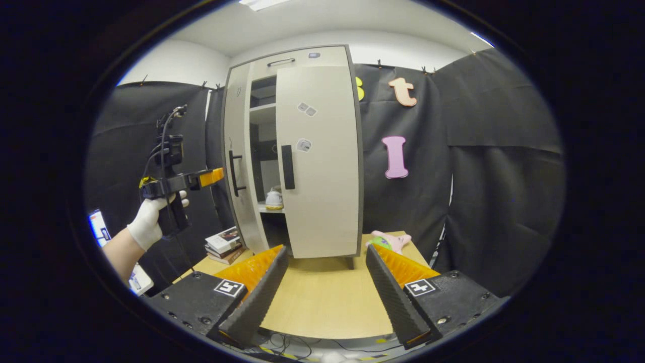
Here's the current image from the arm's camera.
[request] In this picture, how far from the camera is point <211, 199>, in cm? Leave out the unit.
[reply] 102.5
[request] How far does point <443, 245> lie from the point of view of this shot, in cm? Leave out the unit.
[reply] 101.4
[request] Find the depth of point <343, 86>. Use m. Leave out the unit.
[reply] 0.435
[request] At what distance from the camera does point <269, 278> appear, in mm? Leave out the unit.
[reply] 93
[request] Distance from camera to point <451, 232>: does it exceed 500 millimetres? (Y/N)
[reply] Y
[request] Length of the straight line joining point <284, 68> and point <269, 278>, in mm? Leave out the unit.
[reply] 629
